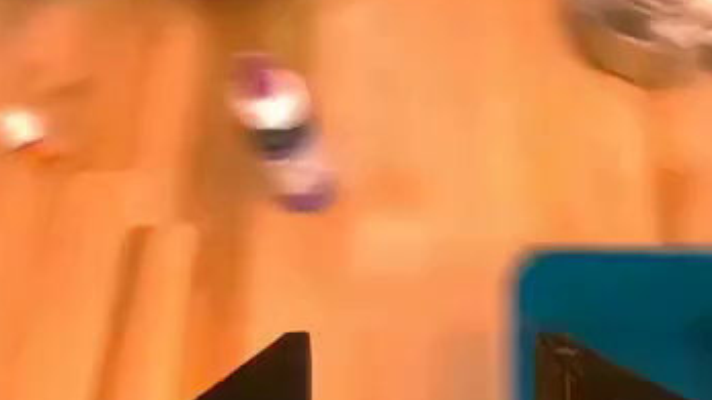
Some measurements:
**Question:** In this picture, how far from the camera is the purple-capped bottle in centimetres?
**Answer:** roughly 31 cm

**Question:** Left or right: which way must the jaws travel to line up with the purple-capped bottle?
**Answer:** left

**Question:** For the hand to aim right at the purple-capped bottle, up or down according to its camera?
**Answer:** up

